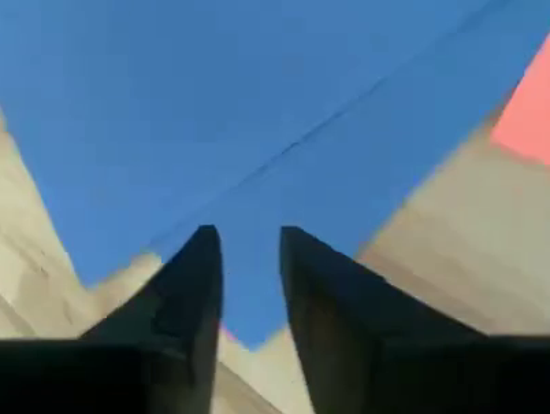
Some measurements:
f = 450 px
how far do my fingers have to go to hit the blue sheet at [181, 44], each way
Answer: Left by 30 mm, up by 34 mm, forward by 172 mm.
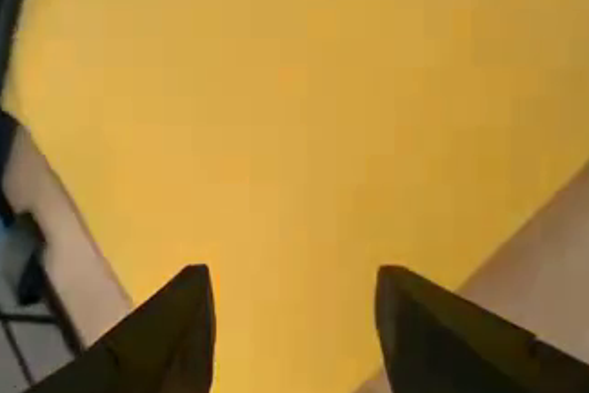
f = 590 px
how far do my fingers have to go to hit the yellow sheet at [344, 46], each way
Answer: Right by 14 mm, up by 37 mm, forward by 66 mm.
